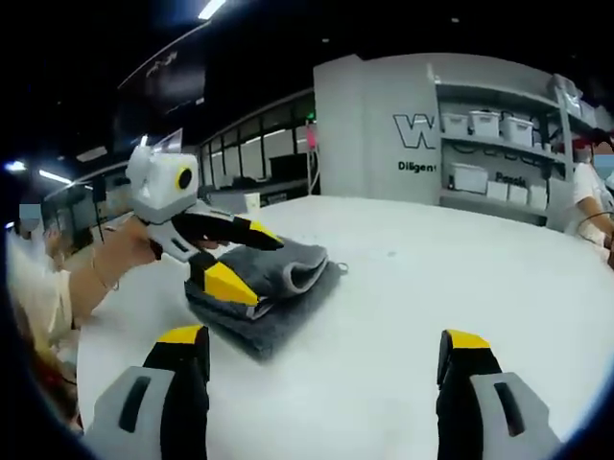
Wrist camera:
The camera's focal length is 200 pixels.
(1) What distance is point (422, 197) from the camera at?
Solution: Around 2282 mm
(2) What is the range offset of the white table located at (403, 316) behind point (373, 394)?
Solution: Around 92 mm
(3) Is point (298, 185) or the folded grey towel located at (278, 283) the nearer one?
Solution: The folded grey towel located at (278, 283)
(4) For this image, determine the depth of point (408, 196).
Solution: Around 2394 mm
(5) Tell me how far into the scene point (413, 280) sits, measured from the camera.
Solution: Around 301 mm
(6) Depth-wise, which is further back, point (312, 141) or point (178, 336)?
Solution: Point (312, 141)
